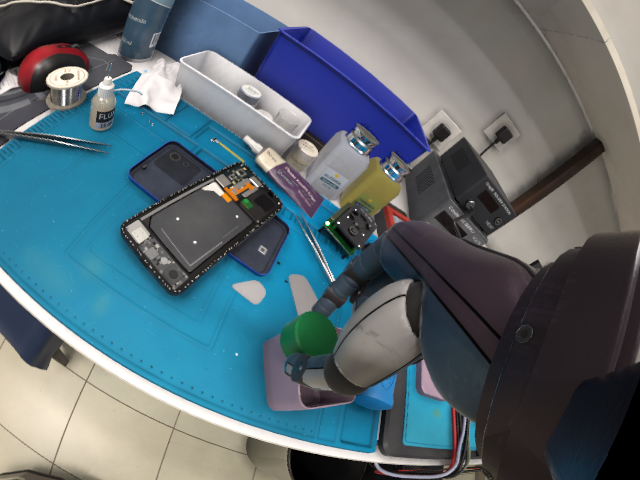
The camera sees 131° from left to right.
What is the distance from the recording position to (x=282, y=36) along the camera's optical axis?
31.7 centimetres

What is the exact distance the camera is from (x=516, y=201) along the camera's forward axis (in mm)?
688

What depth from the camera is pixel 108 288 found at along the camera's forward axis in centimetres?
15.8

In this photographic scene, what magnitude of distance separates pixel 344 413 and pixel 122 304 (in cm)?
20.6

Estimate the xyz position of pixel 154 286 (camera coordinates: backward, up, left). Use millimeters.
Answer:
(-183, -35, 124)

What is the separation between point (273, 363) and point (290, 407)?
1.46 inches

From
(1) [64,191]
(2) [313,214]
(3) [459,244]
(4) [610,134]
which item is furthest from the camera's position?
(4) [610,134]

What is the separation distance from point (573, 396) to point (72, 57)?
1.402 feet

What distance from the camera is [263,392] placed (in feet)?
0.629

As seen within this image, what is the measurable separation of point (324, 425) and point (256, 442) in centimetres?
69.7

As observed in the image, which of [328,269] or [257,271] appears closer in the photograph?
[257,271]

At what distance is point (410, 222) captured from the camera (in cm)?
10.9

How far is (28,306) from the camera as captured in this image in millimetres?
112

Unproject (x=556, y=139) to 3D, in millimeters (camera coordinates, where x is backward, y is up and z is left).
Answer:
(-557, 285, -670)

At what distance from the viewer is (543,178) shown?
2.127ft

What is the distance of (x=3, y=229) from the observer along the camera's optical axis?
0.366 feet

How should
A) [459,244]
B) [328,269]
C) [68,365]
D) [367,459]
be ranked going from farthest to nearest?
1. [68,365]
2. [328,269]
3. [367,459]
4. [459,244]

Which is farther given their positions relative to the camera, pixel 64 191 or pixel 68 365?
pixel 68 365

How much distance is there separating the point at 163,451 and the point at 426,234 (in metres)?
0.947

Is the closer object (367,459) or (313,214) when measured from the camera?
(367,459)

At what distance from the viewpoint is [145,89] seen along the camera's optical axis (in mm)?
257

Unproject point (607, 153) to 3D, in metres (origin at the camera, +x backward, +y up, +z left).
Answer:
(-0.463, 0.245, -0.814)

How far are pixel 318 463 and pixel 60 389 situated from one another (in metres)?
0.829
